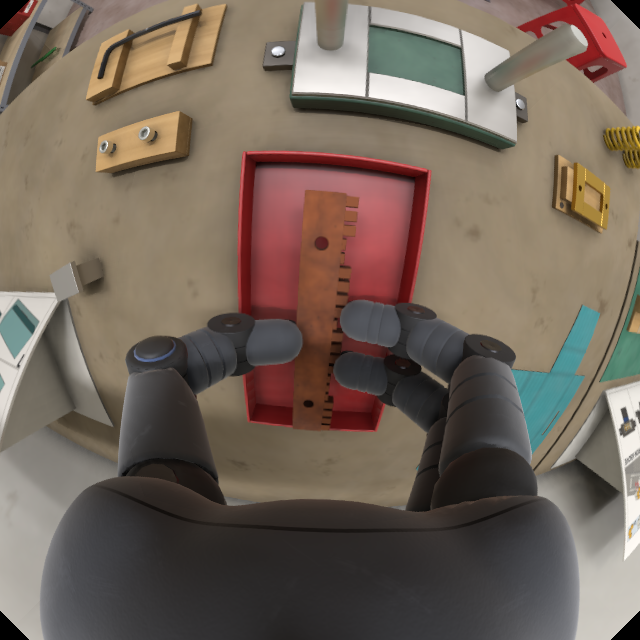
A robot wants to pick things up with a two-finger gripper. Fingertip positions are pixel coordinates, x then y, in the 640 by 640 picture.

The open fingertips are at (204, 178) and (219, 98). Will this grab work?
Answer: No

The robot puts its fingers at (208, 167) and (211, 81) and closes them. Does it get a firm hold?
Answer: No

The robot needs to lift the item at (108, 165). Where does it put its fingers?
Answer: [[140, 178], [146, 113]]

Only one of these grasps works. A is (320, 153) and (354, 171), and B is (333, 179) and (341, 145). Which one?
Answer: B

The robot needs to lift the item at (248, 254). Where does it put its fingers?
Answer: [[230, 237], [267, 239]]

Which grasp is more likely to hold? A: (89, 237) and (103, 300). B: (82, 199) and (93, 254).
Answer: A

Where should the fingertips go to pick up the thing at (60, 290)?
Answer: [[79, 249], [93, 298]]

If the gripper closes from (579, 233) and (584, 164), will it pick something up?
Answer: Yes

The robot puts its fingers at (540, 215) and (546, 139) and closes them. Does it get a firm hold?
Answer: No

